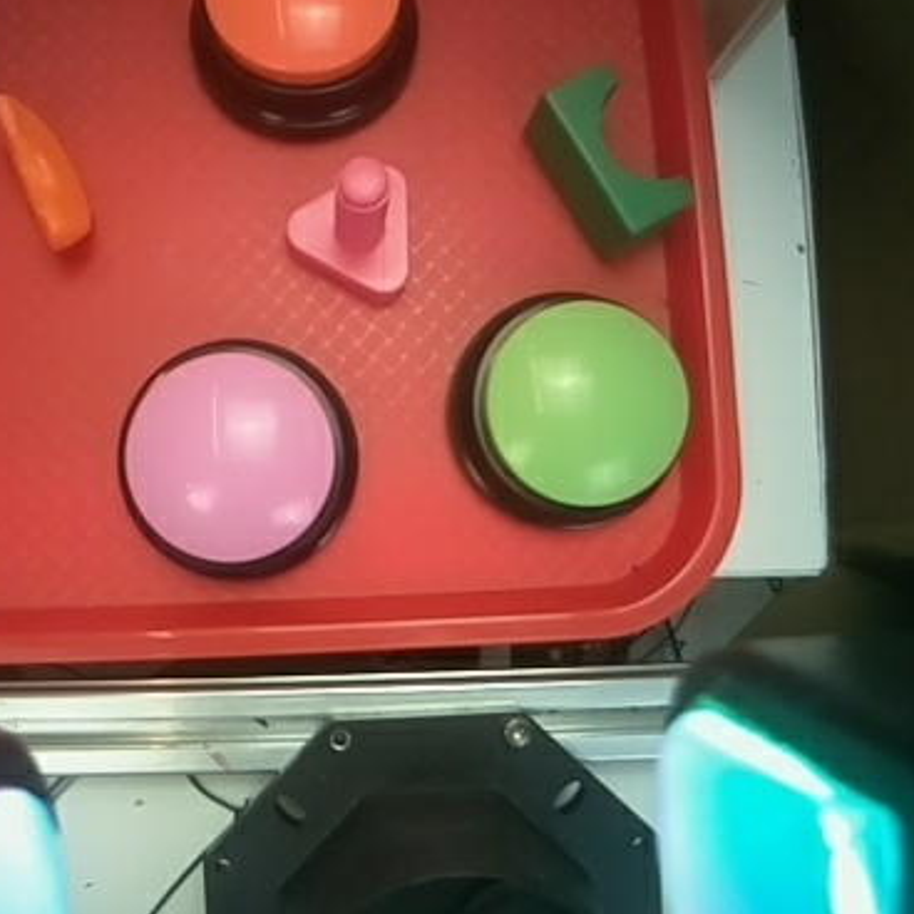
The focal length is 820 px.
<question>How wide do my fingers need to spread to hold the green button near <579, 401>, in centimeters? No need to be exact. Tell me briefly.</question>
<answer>To grasp the green button near <579, 401>, the gripper must open about 8 cm.</answer>
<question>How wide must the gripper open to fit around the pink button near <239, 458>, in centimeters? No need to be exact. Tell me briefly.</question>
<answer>The true width of the pink button near <239, 458> is 8 cm.</answer>
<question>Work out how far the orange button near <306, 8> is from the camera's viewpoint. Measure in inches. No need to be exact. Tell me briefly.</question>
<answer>From the lens, the orange button near <306, 8> is about 11 in away.</answer>
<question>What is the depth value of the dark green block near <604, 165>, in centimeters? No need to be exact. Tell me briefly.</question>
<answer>The dark green block near <604, 165> appears at a camera distance of 29 cm.</answer>
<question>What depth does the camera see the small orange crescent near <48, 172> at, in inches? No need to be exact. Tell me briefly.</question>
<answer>The camera is separated from the small orange crescent near <48, 172> by 11 in.</answer>
